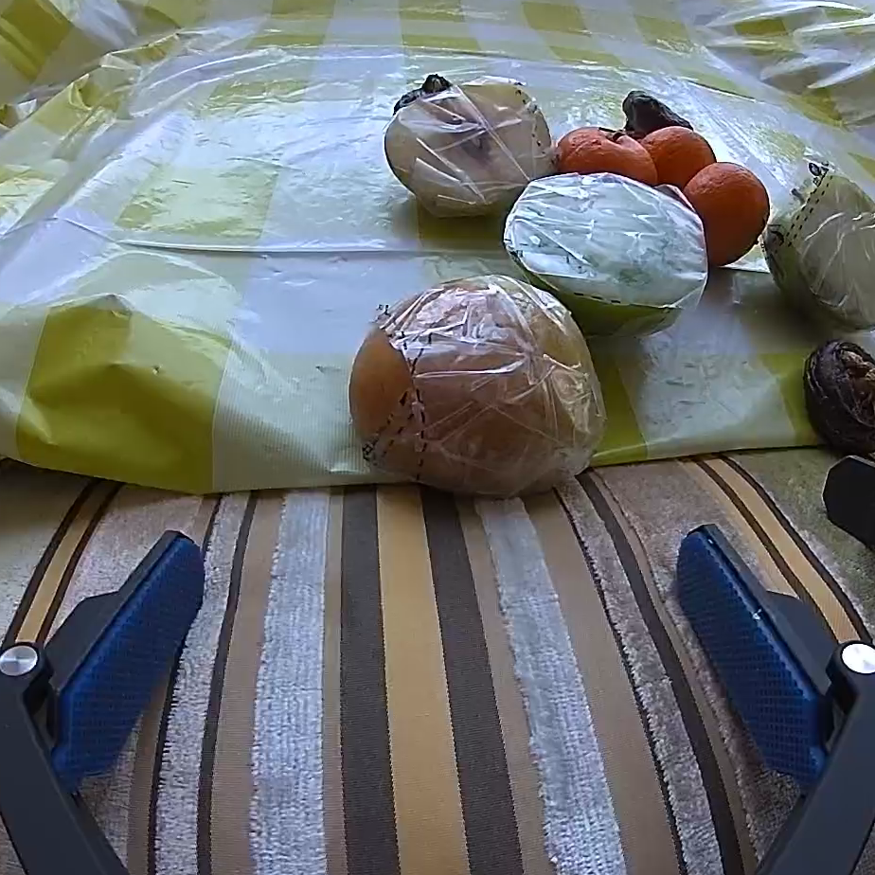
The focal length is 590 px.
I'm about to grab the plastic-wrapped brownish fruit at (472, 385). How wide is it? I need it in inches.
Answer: 2.3 in
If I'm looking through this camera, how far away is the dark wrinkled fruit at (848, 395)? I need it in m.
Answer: 0.154 m
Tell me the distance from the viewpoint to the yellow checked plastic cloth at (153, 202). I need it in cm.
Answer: 20.2 cm
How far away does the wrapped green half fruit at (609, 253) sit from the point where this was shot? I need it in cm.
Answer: 15.7 cm
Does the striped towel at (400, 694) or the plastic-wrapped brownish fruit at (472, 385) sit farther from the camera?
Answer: the plastic-wrapped brownish fruit
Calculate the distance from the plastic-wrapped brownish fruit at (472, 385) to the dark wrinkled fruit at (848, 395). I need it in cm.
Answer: 12.6 cm
